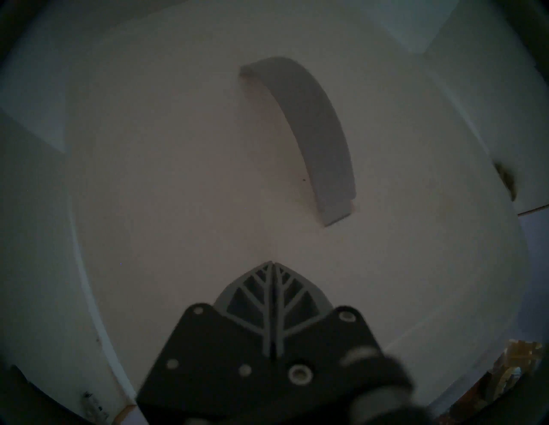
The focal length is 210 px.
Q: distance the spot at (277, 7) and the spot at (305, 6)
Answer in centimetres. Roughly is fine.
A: 6 centimetres
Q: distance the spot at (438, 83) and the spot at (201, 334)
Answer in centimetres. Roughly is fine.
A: 73 centimetres
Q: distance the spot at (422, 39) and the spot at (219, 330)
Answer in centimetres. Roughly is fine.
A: 75 centimetres
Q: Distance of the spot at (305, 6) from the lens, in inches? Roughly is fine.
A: 13 inches
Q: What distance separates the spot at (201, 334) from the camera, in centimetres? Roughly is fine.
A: 7 centimetres
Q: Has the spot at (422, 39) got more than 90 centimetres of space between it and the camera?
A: no
